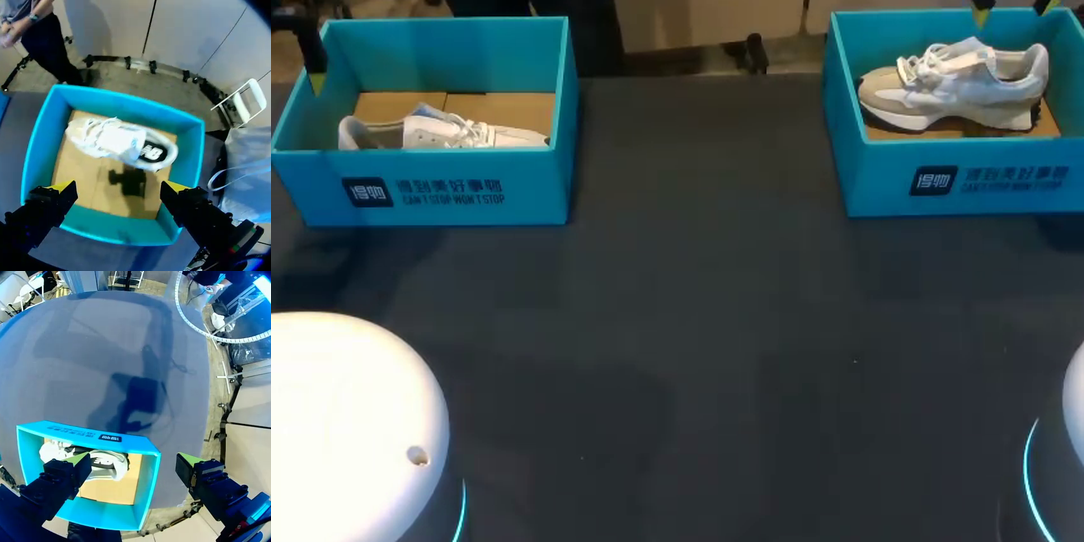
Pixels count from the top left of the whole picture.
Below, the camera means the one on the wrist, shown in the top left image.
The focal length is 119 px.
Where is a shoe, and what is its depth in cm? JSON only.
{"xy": [119, 141], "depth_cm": 24.6}
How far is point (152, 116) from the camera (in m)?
0.28
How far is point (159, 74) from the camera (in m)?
1.34
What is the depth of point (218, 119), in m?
1.25
